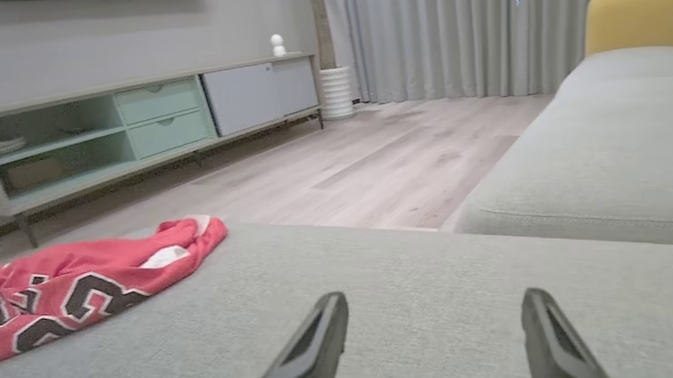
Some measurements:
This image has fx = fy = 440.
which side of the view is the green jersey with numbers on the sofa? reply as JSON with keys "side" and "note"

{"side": "left", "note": "the jersey is red, not green"}

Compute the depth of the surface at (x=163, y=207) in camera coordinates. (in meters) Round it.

2.1 metres

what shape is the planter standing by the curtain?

It's a round, roughly cylindrical pot with horizontal ridges.

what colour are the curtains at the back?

light grey

